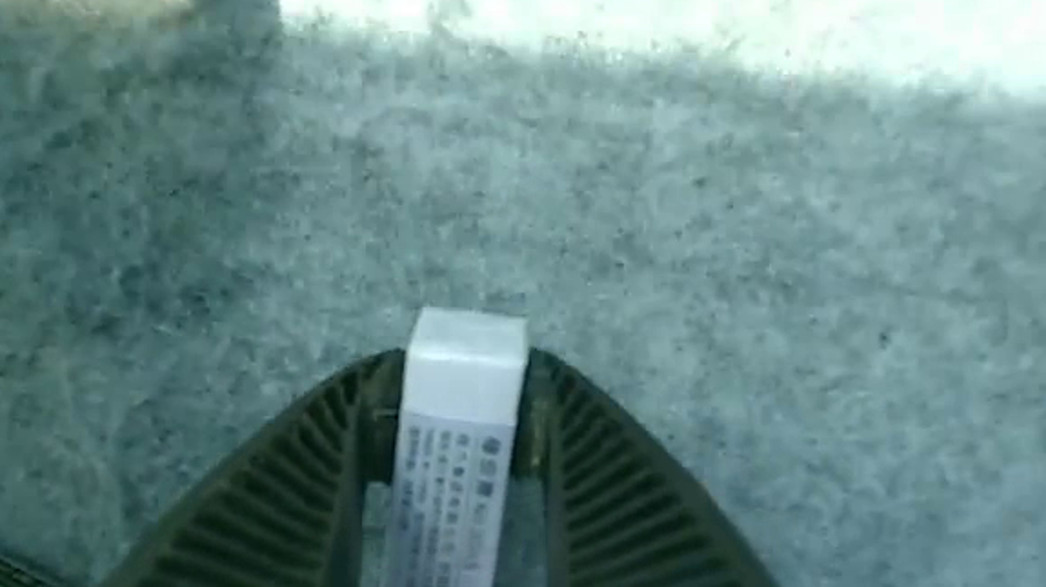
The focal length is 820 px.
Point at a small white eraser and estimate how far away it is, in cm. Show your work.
Position in the image: (448, 482)
Edges: (393, 478), (504, 494)
Size in the image = √((504 - 393)² + (494 - 478)²) = 112 px
Actual size ≈ 1.6 cm
Depth = focal length × actual size / size in the image = 820 × 1.6 / 112 = 11.7 cm
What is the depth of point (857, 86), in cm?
13.4
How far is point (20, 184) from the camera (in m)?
0.15
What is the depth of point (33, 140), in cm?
14.8
